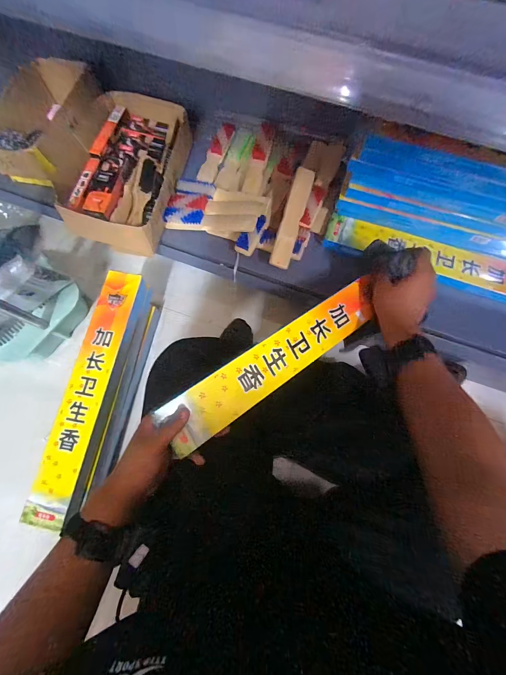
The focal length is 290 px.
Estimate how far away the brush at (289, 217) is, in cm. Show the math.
Opposite edges: (306, 168), (277, 268)
Real size parallel to the image plane ~ 20.7 cm
Apparent size = sqrt((306 - 277)**2 + (268 - 168)**2) = 104 px
Depth = focal length * real size / apparent size = 290 * 20.7 / 104 = 57.7 cm
